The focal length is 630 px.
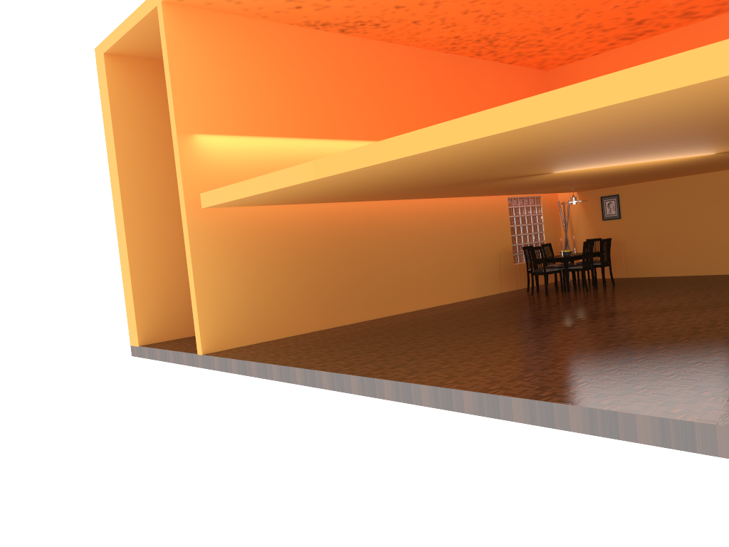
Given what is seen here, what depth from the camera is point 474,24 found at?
9370 millimetres

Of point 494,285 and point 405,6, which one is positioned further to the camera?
point 494,285

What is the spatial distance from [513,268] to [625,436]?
8.23 m

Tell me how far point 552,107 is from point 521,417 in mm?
1956

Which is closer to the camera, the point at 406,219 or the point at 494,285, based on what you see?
the point at 406,219

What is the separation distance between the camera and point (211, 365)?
7.44 meters

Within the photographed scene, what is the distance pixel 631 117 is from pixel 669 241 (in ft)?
26.5

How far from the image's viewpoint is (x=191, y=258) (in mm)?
7535

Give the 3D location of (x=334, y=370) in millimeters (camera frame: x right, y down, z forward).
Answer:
(-267, 879, 5712)

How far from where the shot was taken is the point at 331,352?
267 inches

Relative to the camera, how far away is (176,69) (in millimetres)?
7504

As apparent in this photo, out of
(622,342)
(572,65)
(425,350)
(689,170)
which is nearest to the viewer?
(622,342)

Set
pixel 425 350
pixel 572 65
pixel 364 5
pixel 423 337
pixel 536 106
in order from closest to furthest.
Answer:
pixel 536 106
pixel 425 350
pixel 423 337
pixel 364 5
pixel 572 65

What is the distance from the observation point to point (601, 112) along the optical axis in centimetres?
364

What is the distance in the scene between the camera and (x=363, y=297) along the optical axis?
927cm

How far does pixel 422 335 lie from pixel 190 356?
2.90m

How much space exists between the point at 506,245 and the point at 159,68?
6559mm

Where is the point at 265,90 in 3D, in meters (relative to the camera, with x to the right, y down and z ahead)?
(-1.30, -2.40, 8.30)

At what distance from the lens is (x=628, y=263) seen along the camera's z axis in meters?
11.7

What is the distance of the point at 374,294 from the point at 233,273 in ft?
7.69

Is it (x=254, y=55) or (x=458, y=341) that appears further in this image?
(x=254, y=55)

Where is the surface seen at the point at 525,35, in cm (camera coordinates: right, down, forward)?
(259, -383, 1014)

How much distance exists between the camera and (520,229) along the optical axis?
11.9m
